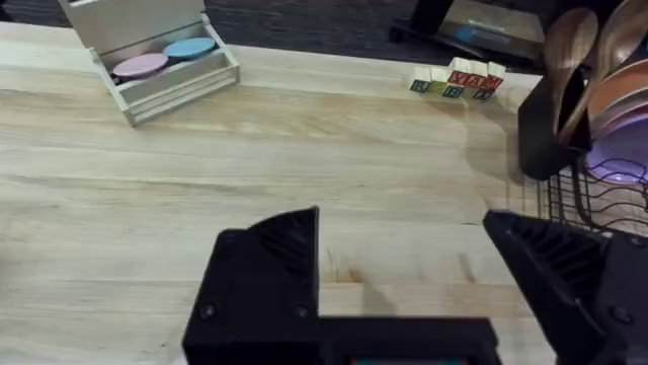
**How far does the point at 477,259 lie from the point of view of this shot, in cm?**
Estimated at 55.3 centimetres.

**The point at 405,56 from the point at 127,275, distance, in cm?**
Estimated: 192.9 centimetres.

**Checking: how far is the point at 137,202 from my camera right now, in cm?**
I'd say 52.1 centimetres.

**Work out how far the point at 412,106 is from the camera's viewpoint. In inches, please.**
26.3 inches.

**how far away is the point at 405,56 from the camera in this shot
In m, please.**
2.057 metres or so.

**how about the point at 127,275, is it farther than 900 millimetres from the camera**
No

